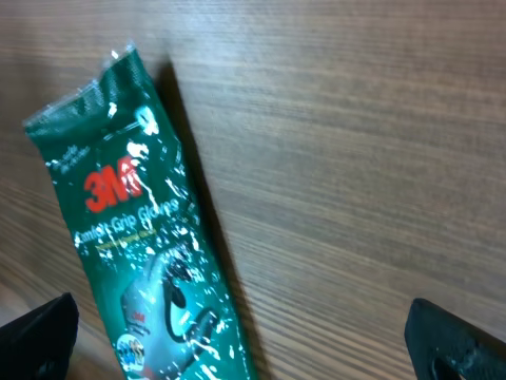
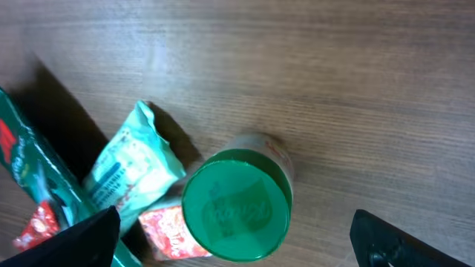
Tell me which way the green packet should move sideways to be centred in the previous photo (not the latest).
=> Right
